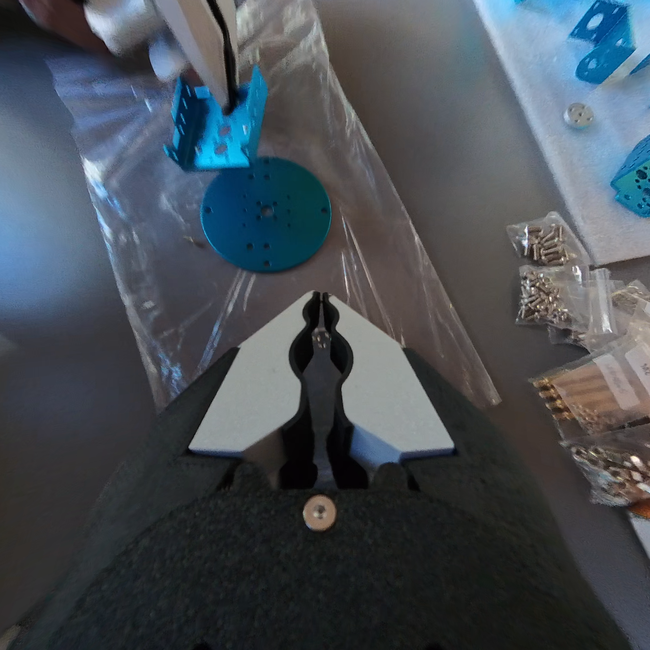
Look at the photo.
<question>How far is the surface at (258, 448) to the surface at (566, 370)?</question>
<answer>It's about 18 cm.</answer>
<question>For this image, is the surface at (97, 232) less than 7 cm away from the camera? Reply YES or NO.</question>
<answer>NO</answer>
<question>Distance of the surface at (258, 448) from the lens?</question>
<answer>It's 6 cm away.</answer>
